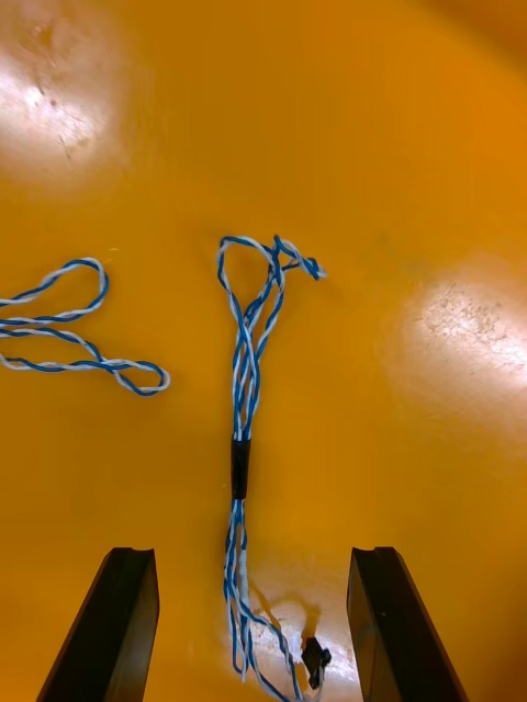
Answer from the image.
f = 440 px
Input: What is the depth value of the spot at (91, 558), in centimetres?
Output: 14.2 cm
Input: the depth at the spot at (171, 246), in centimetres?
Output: 12.4 cm
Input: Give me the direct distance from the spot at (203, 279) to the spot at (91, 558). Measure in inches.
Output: 3.9 in
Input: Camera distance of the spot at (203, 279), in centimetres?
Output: 12.6 cm
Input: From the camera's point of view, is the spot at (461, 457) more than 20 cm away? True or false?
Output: False
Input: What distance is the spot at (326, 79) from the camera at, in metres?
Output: 0.118 m
